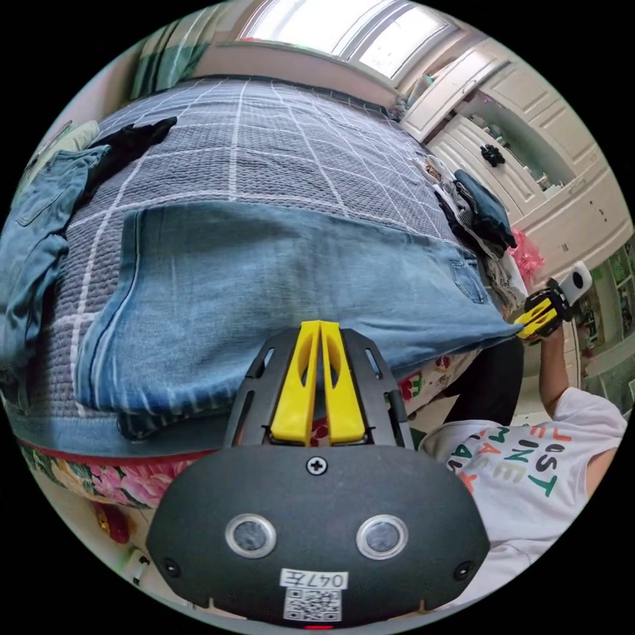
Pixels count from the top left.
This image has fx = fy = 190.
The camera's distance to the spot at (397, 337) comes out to 19.4 centimeters.
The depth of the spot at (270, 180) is 23.0 centimeters.
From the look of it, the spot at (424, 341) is 20.4 centimeters from the camera.
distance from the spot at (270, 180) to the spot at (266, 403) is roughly 30.2 centimeters
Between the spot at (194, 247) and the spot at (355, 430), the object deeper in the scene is the spot at (194, 247).
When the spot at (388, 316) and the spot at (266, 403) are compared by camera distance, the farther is the spot at (388, 316).
